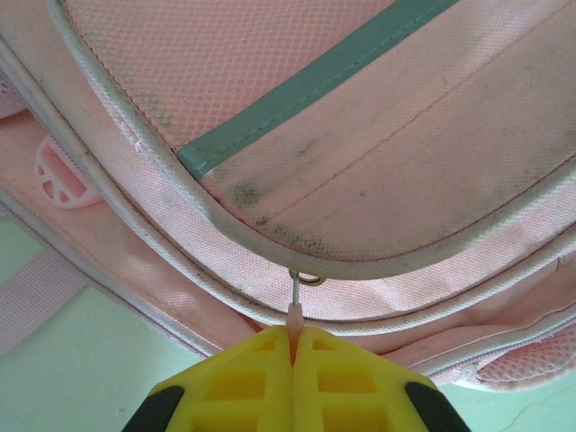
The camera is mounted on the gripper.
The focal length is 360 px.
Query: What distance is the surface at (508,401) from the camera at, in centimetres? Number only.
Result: 22.7
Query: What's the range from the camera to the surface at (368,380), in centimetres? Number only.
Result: 6.9
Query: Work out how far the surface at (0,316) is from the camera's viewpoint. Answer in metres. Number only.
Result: 0.173
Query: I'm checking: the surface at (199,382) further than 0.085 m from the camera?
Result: no
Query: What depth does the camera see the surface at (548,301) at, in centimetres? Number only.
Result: 14.8
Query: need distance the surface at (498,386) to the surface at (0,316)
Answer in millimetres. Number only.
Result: 235
